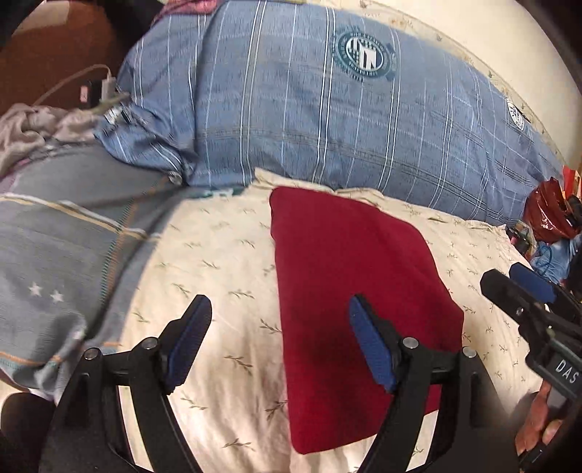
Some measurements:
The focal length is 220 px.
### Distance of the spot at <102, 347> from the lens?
About 15.1 cm

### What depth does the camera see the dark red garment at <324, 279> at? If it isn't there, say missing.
About 18.2 cm

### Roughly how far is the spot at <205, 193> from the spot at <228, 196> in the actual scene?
About 5.4 cm

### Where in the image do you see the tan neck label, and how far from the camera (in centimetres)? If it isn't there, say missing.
missing

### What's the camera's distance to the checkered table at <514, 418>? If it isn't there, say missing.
missing

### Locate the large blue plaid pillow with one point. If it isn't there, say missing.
<327, 120>

